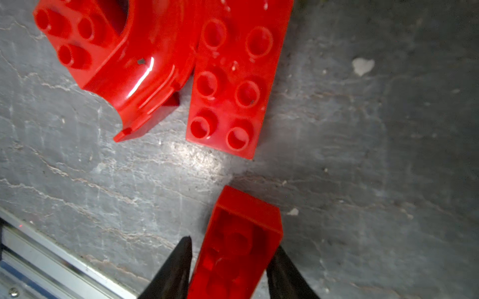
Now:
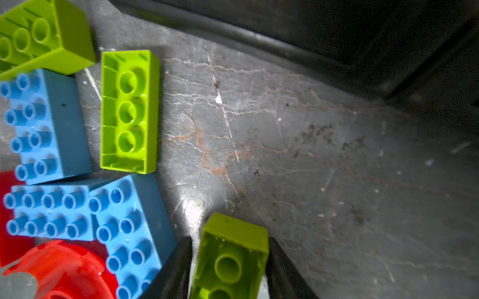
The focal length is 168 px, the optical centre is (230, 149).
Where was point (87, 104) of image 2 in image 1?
out of view
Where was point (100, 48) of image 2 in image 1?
out of view
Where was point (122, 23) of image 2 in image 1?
out of view
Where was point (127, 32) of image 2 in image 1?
out of view
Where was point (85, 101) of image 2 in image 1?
out of view
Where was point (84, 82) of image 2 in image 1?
out of view
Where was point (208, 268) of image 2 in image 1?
moved
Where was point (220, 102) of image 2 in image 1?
out of view
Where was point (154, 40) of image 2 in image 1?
out of view
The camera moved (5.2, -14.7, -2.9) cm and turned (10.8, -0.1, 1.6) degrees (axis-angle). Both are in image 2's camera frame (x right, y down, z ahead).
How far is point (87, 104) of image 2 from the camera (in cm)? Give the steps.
In image 1: out of view, so can't triangulate
Depth by eye ≈ 11.8 cm
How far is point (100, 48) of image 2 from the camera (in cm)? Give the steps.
In image 1: out of view, so can't triangulate
Depth by eye ≈ 11.3 cm
